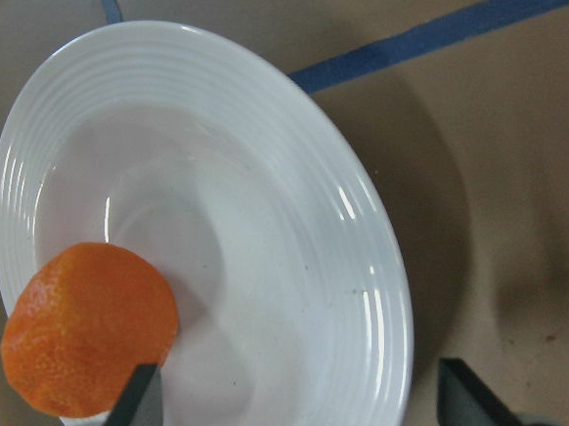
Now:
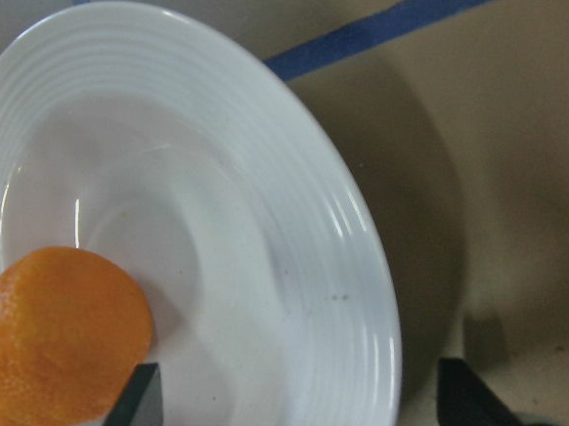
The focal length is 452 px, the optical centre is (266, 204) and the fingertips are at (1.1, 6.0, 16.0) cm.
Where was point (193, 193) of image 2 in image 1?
[218, 193]
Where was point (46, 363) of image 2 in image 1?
[89, 349]
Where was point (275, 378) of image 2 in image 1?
[293, 364]
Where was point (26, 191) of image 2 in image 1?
[60, 190]
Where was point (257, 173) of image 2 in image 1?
[283, 176]
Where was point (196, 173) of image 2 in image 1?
[222, 174]
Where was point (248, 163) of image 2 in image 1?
[273, 165]
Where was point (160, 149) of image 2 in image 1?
[187, 151]
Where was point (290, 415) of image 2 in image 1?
[310, 396]
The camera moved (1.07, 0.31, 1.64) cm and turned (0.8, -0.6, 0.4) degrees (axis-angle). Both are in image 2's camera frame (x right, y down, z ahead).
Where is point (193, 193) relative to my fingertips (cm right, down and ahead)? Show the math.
Match in image 1: (218, 193)
Lens distortion: small
With the camera's turn undone = (218, 193) rotated by (-0.8, 0.6, -0.4) degrees = (223, 200)
Disparity in x = 223 − 193 = 30 px
Pixels from centre = 223 − 266 = -43 px
Depth = (focal length × move right − pixels from centre × move ahead) / disparity = (452 × 1.07 − (-43) × 1.64) / 30 = (483.64 − (-70.52)) / 30 = 554.16 / 30 = 18.5 cm
Right of the camera = (x − centre x) × depth / focal length = (193 − 266) × 18.5 / 452 = -3.0 cm
Down from the camera = (y − centre y) × depth / focal length = (193 − 204) × 18.5 / 452 = -0.5 cm
Offset = (right, down, depth) − fingertips = (-3.0, -0.5, 18.5) − (1.1, 6.0, 16.0) = (-4.1, -6.5, 2.5) cm
Would the fingertips close on that exact spot? no
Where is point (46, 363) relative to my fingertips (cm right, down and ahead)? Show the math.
Match in image 1: (89, 349)
Lens distortion: small
With the camera's turn undone = (89, 349) rotated by (-0.8, 0.6, -0.4) degrees = (95, 357)
Disparity in x = 95 − 46 = 49 px
Pixels from centre = 95 − 266 = -171 px
Depth = (focal length × move right − pixels from centre × move ahead) / disparity = (452 × 1.07 − (-171) × 1.64) / 49 = (483.64 − (-280.44)) / 49 = 764.08 / 49 = 15.6 cm
Right of the camera = (x − centre x) × depth / focal length = (46 − 266) × 15.6 / 452 = -7.6 cm
Down from the camera = (y − centre y) × depth / focal length = (363 − 204) × 15.6 / 452 = 5.5 cm
Offset = (right, down, depth) − fingertips = (-7.6, 5.5, 15.6) − (1.1, 6.0, 16.0) = (-8.7, -0.5, -0.4) cm
Would the fingertips close on that exact spot? no
